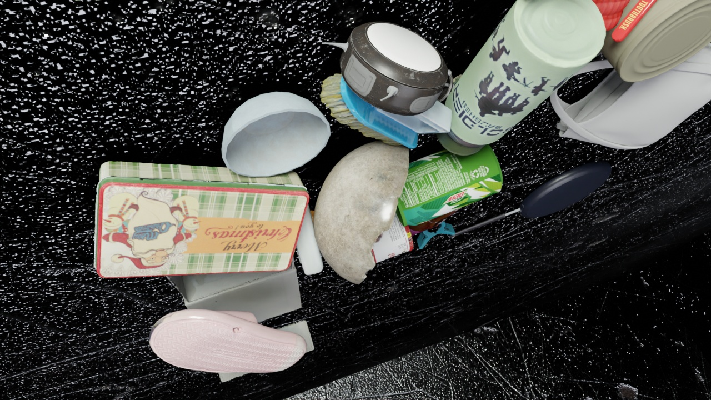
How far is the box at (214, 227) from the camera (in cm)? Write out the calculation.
Opposite edges: (95, 214), (305, 214)
Real span parallel to the image plane ≈ 21.9 cm
Span in pixels = 305 - 95 = 210 px
Focal length ≈ 510 px
Distance = focal length · real span / span in pixels = 510 · 21.9 / 210 = 53.2 cm
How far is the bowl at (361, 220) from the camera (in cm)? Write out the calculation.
Opposite edges: (381, 142), (337, 274)
Real span parallel to the image plane ≈ 16.4 cm
Span in pixels = √((381 - 337)² + (274 - 142)²) = 139 px
Distance = focal length · real span / span in pixels = 510 · 16.4 / 139 = 60.2 cm
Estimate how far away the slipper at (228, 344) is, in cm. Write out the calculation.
Opposite edges: (149, 340), (305, 341)
Real span parallel to the image plane ≈ 21.4 cm
Span in pixels = √((305 - 149)² + (341 - 340)²) = 156 px
Distance = focal length · real span / span in pixels = 510 · 21.4 / 156 = 70.0 cm
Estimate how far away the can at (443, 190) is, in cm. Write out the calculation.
Opposite edges: (398, 204), (500, 166)
Real span parallel to the image plane ≈ 15.0 cm
Span in pixels = √((500 - 398)² + (204 - 166)²) = 109 px
Distance = focal length · real span / span in pixels = 510 · 15.0 / 109 = 70.2 cm
